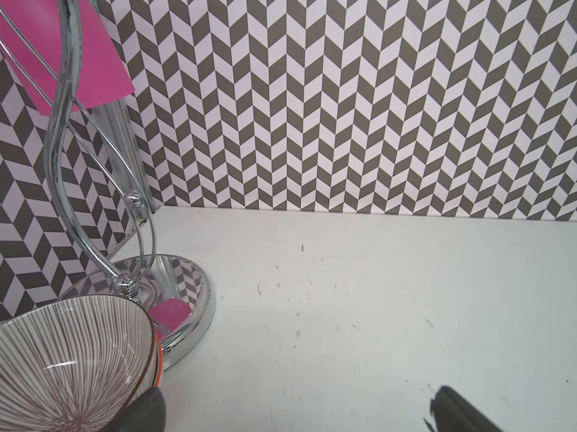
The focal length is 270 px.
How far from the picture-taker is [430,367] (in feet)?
0.851

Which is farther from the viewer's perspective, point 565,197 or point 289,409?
point 565,197

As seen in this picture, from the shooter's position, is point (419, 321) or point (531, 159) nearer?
point (419, 321)

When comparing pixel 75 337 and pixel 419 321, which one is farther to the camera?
pixel 419 321

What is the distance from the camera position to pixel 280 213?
0.484 metres

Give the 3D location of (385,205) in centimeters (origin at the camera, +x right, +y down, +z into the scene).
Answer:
(19.3, -1.7, 54.7)

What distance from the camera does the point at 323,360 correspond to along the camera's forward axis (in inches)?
10.40

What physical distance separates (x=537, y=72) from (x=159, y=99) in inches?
23.63

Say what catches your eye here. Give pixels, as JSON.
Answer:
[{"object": "chrome stand", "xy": [61, 107]}, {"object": "striped bowl", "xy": [23, 379]}]

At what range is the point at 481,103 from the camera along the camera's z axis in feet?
1.473

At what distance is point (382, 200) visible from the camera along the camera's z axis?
54.2 cm

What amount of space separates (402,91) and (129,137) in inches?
19.00

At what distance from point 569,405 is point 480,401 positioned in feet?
0.260

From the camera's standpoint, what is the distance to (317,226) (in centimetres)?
46.1

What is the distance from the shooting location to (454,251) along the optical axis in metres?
0.411

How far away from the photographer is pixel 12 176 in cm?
34.4

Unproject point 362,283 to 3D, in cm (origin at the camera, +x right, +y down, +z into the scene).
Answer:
(9.8, 8.5, 35.2)

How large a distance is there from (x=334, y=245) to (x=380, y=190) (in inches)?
6.99
